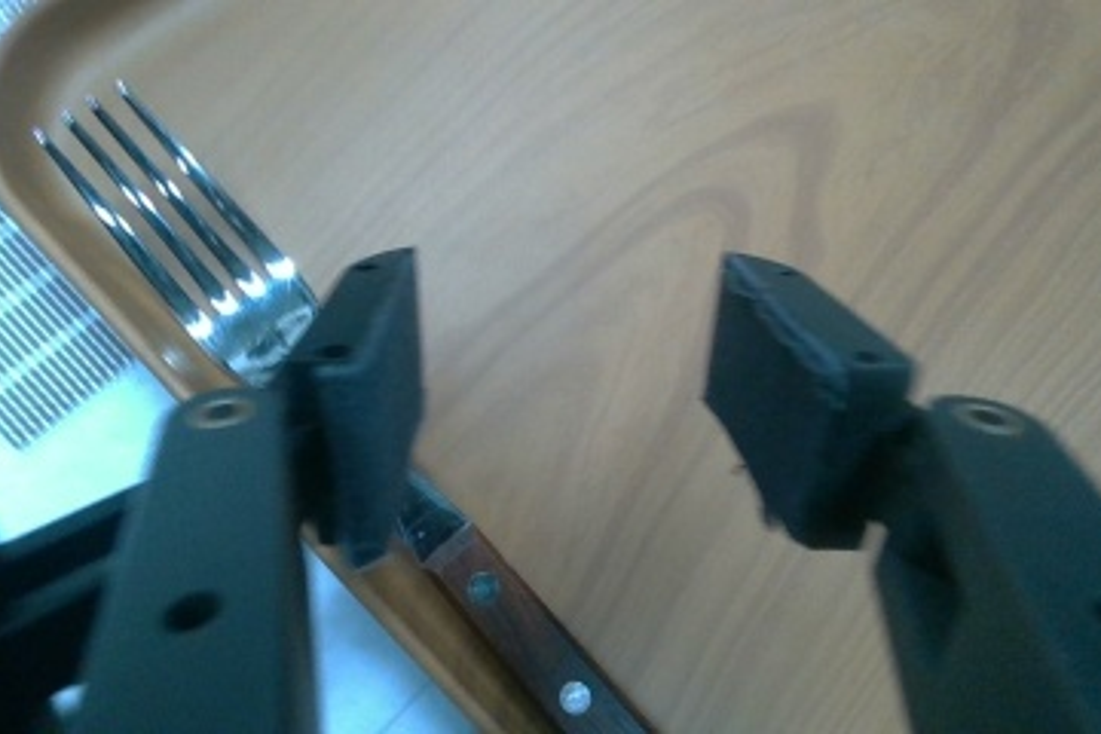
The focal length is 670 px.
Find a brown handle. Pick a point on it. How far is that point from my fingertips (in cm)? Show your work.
Where the fingertips would meet: pixel (552, 338), depth ≈ 10.8 cm
Brown handle: pixel (561, 677), depth ≈ 12.5 cm
Forward = object depth - fingertip depth = 12.5 - 10.8 = 1.7 cm
Right of the fingertips ≈ 0.2 cm
Down from the fingertips ≈ 6.3 cm
Total distance = sqrt(forward^2 + right^2 + down^2) = sqrt(1.7^2 + 0.2^2 + 6.3^2) = 6.5 cm
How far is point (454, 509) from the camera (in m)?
0.13
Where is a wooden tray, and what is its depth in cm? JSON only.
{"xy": [912, 145], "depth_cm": 16.7}
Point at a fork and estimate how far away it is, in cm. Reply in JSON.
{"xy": [246, 322], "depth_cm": 13.4}
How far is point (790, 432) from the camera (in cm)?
8.7
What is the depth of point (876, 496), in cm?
8.3
